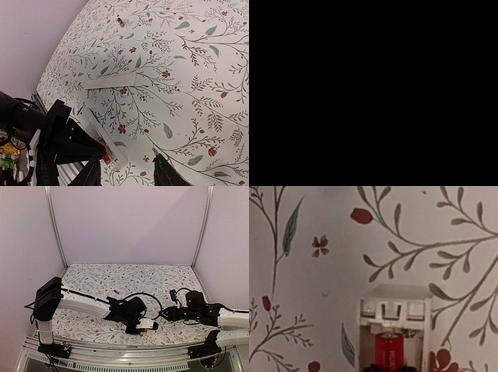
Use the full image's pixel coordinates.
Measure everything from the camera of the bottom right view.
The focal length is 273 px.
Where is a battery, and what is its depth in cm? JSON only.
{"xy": [389, 350], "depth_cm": 8.8}
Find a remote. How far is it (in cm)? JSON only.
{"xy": [392, 310], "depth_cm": 10.0}
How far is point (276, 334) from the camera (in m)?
0.132
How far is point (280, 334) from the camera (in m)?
0.132
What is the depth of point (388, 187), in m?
0.127
